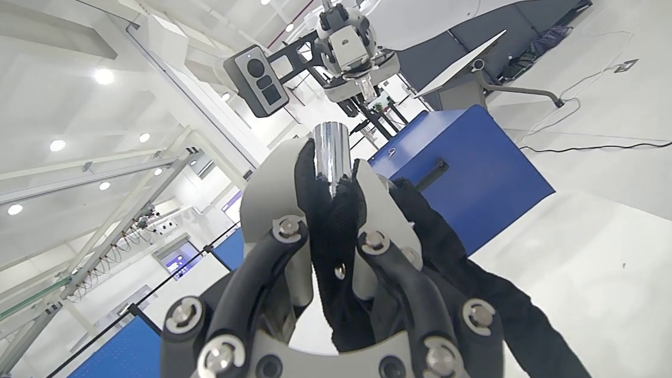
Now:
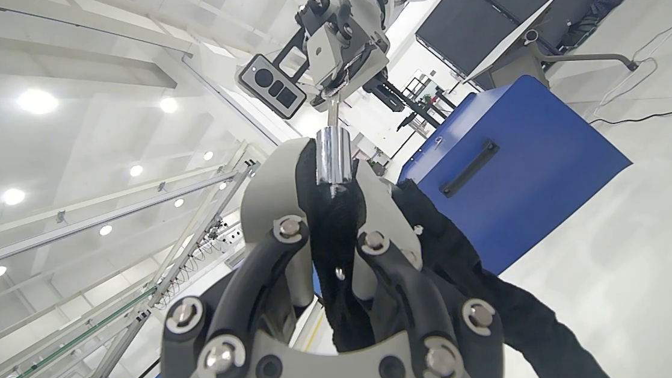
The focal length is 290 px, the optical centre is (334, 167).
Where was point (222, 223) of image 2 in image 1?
[154, 212]
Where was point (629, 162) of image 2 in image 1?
[553, 190]
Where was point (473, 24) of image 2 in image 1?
[428, 44]
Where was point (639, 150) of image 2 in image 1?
[558, 178]
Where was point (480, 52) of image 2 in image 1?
[431, 71]
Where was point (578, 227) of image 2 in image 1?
[507, 243]
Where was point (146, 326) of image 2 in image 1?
[56, 320]
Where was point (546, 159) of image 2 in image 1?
[486, 181]
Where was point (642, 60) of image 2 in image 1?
[568, 99]
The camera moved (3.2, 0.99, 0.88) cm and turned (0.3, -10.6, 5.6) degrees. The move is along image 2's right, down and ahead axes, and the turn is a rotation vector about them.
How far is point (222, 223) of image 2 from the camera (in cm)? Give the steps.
Same point in image 1: (154, 212)
Lens distortion: small
Without the rotation = (154, 212) rotated by (-0.3, 10.6, -5.6) degrees = (226, 223)
Shift in x = 226 - 222 = 4 px, too small to triangulate
Depth ≈ 691.9 cm
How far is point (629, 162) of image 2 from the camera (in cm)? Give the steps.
Same point in image 1: (553, 190)
Lens distortion: too large to triangulate
Depth ≈ 49.8 cm
